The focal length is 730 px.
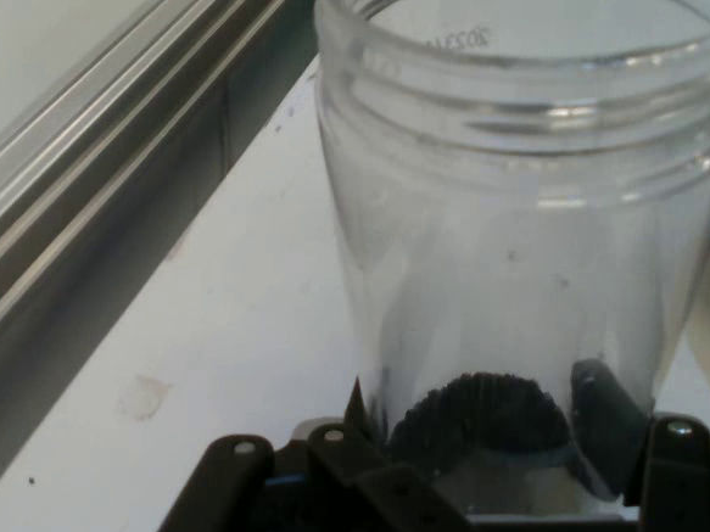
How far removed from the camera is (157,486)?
0.896 feet

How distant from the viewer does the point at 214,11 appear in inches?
22.80

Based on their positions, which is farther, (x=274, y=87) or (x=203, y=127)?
(x=274, y=87)

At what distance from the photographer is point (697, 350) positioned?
269 millimetres

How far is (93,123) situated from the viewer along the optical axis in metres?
0.480

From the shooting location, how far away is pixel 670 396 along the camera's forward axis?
0.849ft

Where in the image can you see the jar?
[514, 223]

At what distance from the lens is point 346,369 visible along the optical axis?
29.4 centimetres

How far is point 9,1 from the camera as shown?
1.675ft

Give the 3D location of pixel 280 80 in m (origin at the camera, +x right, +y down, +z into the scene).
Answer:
(-0.080, -0.199, 0.794)

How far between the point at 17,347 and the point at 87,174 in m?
0.118

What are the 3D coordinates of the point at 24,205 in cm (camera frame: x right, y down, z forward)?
(-19.7, -3.6, 44.2)

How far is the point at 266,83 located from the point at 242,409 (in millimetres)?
538

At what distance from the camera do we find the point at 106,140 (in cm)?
49.2

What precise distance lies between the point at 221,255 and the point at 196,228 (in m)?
0.026

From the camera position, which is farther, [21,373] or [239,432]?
[21,373]

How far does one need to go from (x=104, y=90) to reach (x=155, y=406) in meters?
0.287

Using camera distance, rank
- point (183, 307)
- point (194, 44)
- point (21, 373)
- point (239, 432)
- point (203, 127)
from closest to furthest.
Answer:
point (239, 432), point (183, 307), point (21, 373), point (194, 44), point (203, 127)
